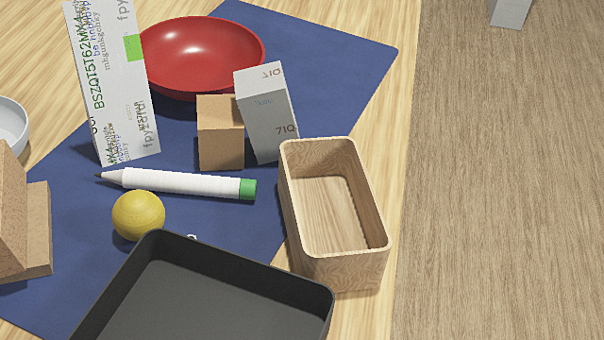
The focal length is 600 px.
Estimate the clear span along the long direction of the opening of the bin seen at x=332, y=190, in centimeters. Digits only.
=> 12.5
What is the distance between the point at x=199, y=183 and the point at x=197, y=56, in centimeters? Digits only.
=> 21.8
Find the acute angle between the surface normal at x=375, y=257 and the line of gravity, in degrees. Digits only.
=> 90
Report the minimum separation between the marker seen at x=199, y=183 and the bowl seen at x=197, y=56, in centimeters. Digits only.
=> 9.2
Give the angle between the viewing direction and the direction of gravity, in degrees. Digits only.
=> 46
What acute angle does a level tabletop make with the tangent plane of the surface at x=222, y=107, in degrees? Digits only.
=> 0
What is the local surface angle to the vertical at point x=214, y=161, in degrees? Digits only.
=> 0
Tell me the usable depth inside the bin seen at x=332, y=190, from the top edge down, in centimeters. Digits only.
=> 4.6
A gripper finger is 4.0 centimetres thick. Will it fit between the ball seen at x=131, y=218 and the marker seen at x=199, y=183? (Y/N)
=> N.
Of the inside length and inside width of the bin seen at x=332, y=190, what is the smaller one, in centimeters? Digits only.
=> 6.4
